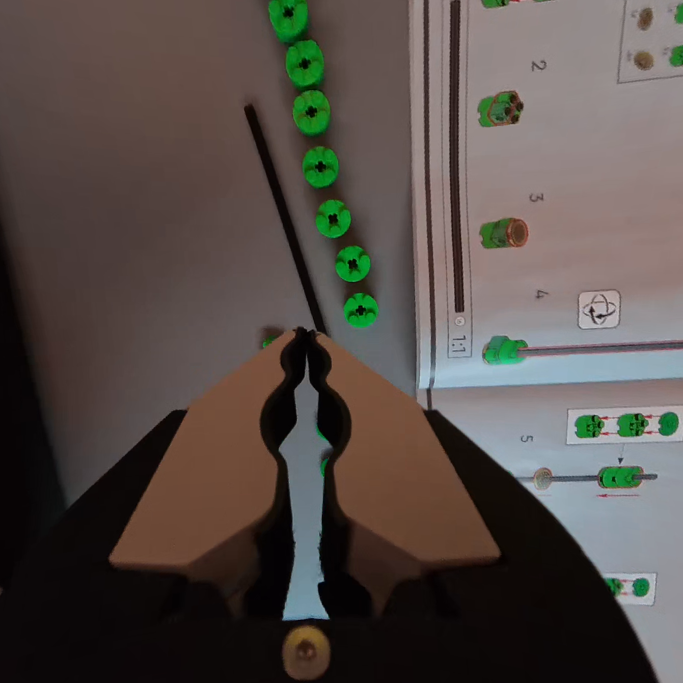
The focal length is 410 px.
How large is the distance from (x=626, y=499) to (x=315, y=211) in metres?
0.211

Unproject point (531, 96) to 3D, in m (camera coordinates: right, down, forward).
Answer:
(0.078, -0.102, 0.186)

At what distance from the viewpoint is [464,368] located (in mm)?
194

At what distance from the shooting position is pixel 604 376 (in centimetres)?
19.9

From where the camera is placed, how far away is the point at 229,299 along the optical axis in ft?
0.672

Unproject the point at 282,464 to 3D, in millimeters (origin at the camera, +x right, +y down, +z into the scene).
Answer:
(-12, 25, 80)

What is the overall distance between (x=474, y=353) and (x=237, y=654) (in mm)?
164

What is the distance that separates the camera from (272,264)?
201mm

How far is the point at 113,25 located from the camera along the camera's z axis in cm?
18.6

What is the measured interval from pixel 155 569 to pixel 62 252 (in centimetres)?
20.0

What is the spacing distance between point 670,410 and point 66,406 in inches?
12.12

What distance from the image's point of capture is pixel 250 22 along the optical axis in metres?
0.185

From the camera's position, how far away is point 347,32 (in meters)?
0.185

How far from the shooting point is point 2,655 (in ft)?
0.157

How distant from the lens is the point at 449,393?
0.680 feet

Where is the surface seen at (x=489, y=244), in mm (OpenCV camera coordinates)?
(64, -42, 189)

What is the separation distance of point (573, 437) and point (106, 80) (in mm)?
278
